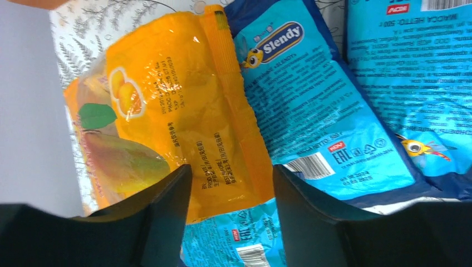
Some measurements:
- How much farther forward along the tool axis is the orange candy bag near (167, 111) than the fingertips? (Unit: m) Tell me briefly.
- 0.018 meters more.
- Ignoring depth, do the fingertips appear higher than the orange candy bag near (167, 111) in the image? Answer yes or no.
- No.
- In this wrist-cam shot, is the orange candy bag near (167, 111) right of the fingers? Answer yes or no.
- No.
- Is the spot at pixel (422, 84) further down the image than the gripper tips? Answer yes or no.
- No.
